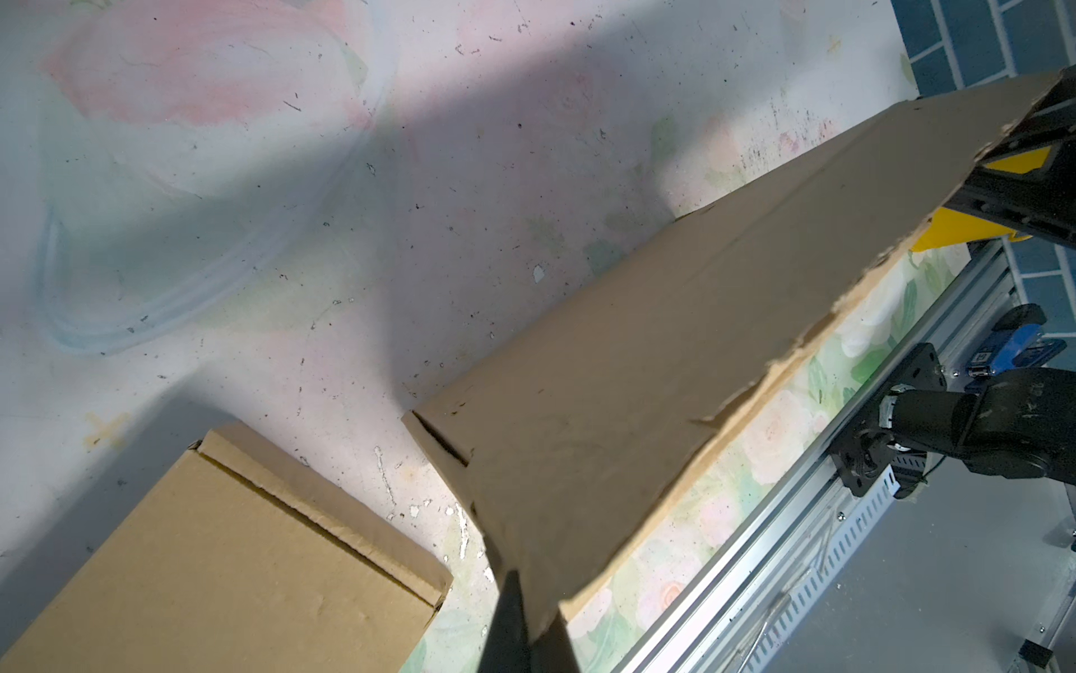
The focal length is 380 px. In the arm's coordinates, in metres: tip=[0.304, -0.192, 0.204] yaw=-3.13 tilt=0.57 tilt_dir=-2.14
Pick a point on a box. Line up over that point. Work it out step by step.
Box: at (252, 571)
Going straight down, the gripper lands at: (431, 441)
Gap right in the image ≈ -0.098 m
Gap up in the image ≈ -0.049 m
Image right, in the arm's axes = (cos(yaw), sin(yaw)) = (cos(-3.13), sin(-3.13)) = (-1.000, -0.012)
Image up, in the arm's axes = (-sin(yaw), cos(yaw)) = (0.012, -1.000)
Move = gap right × image right + gap up × image up = -0.098 × (-1.000, -0.012) + (-0.049) × (0.012, -1.000) = (0.097, 0.050) m
Goal = tip + move = (0.304, -0.192) + (0.097, 0.050) = (0.401, -0.142) m
Length of the move = √(0.097² + 0.050²) = 0.109 m
Already lined up (within 0.02 m)? 0.109 ≥ 0.02, so no
